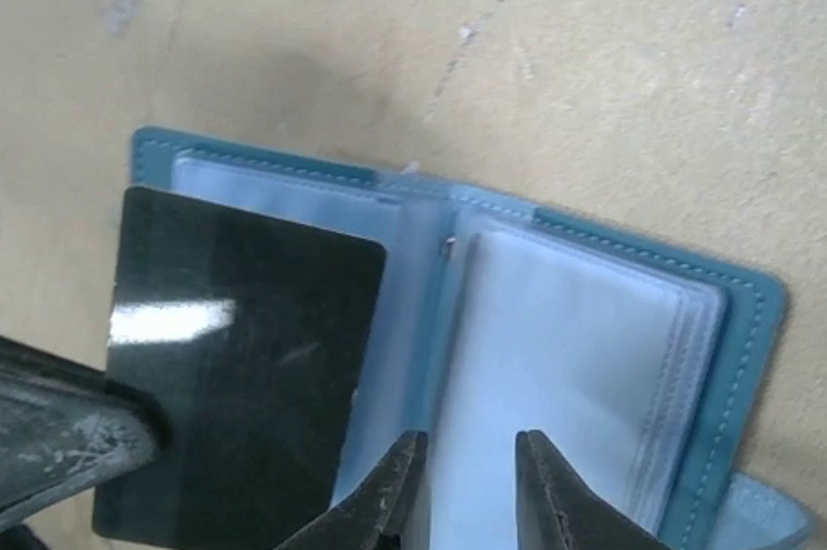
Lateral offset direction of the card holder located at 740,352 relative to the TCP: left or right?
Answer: right
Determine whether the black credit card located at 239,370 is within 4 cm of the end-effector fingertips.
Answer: no
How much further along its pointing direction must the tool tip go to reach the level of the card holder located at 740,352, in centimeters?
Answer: approx. 1.8 cm
